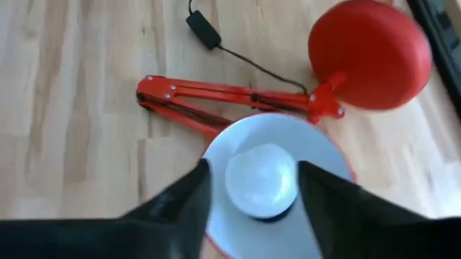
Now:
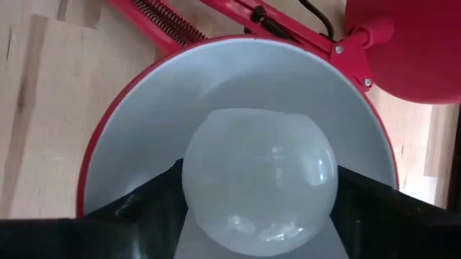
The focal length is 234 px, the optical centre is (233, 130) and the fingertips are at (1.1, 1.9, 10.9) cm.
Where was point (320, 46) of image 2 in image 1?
[300, 100]
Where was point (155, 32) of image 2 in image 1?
[201, 127]
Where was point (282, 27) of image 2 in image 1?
[272, 99]
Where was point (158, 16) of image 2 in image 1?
[201, 118]
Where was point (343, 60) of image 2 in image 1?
[317, 103]
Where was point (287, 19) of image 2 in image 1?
[274, 92]
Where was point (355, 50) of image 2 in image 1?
[324, 94]
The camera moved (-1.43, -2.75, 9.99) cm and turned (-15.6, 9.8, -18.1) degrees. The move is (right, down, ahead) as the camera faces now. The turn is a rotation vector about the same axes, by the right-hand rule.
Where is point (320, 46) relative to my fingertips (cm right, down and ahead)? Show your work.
Same point in image 1: (300, 100)
Lens distortion: small
Corrected for the turn = (300, 100) rotated by (15.6, -9.8, 18.1) degrees = (278, 52)
Shift in x = 278 − 320 = -42 px
Pixels from centre = 278 − 233 = 45 px
Depth = (focal length × move right − pixels from centre × move ahead) ÷ shift = (234 × (-1.43) − 45 × 9.99) ÷ (-42) = (-334.62 − 449.55) ÷ (-42) = -784.17 ÷ (-42) = 18.7 cm
Right of the camera = (x − centre x) × depth ÷ focal length = (320 − 233) × 18.7 ÷ 234 = 7.0 cm
Down from the camera = (y − centre y) × depth ÷ focal length = (46 − 130) × 18.7 ÷ 234 = -6.7 cm
From the fingertips = (right, down, depth) − fingertips = (7.0, -6.7, 18.7) − (1.1, 1.9, 10.9) = (5.9, -8.6, 7.8) cm
Between the fingers? no
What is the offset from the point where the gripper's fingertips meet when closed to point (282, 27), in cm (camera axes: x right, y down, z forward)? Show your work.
Same point in image 1: (272, 99)
Lens distortion: small
Corrected for the turn = (272, 99) rotated by (15.6, -9.8, 18.1) degrees = (252, 41)
Shift in x = 252 − 282 = -30 px
Pixels from centre = 252 − 233 = 19 px
Depth = (focal length × move right − pixels from centre × move ahead) ÷ shift = (234 × (-1.43) − 19 × 9.99) ÷ (-30) = (-334.62 − 189.81) ÷ (-30) = -524.43 ÷ (-30) = 17.5 cm
Right of the camera = (x − centre x) × depth ÷ focal length = (282 − 233) × 17.5 ÷ 234 = 3.7 cm
Down from the camera = (y − centre y) × depth ÷ focal length = (27 − 130) × 17.5 ÷ 234 = -7.7 cm
From the fingertips = (right, down, depth) − fingertips = (3.7, -7.7, 17.5) − (1.1, 1.9, 10.9) = (2.6, -9.6, 6.6) cm
Between the fingers? no
